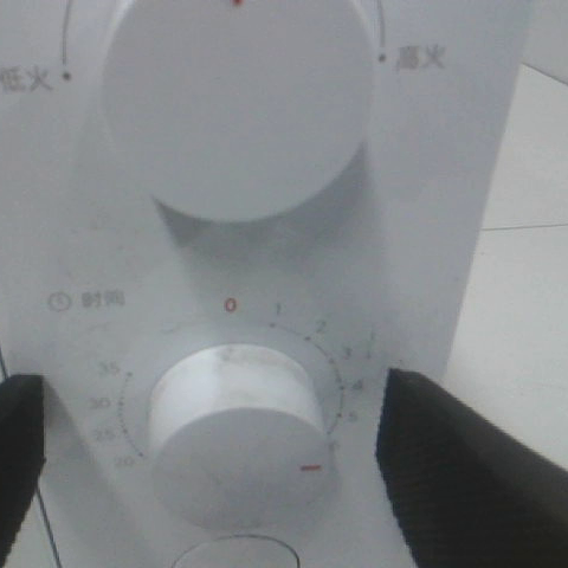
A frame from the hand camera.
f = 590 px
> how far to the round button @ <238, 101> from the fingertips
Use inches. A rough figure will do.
3 in
